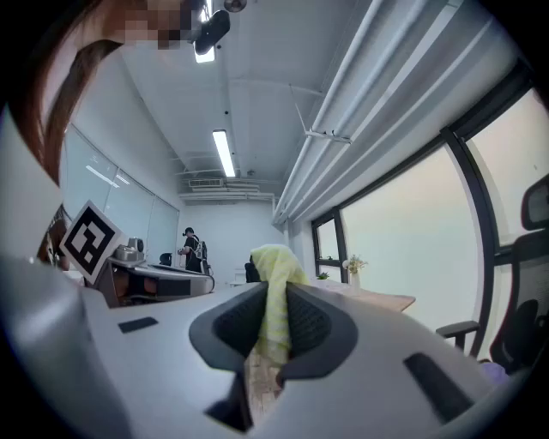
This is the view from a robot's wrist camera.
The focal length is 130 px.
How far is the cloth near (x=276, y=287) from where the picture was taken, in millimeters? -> 97
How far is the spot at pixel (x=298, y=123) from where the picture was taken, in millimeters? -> 2011
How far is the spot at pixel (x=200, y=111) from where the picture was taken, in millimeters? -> 1675
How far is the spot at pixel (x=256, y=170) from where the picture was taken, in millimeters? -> 3294
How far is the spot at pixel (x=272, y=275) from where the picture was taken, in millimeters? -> 105
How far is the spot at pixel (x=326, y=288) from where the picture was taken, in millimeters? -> 1177
